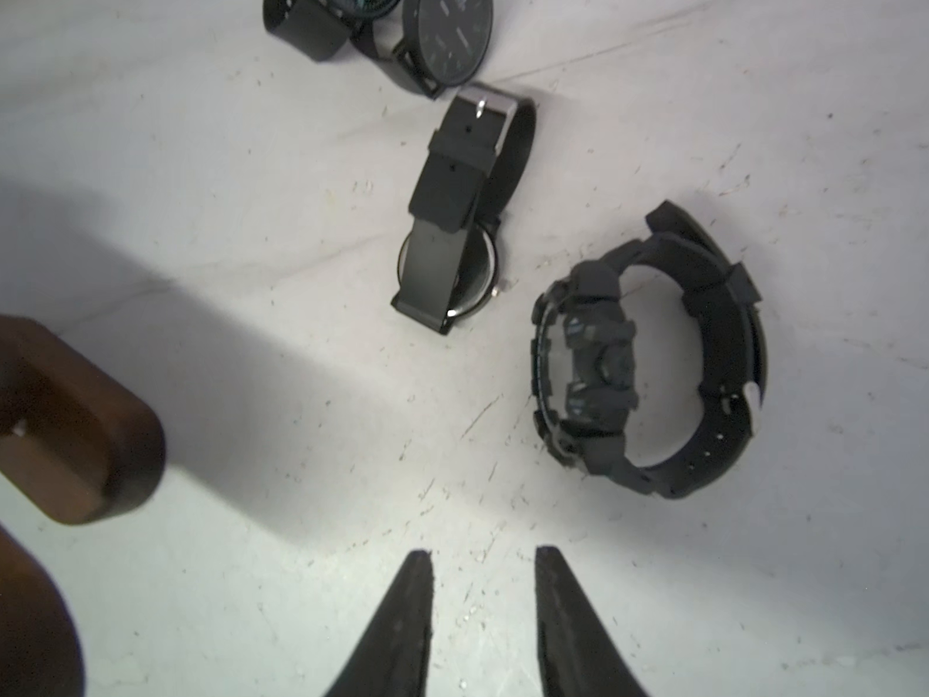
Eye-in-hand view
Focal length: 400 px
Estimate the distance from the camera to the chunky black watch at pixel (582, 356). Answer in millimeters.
100
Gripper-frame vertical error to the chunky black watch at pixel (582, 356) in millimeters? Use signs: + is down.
-41
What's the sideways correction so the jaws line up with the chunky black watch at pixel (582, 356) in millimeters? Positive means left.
-25
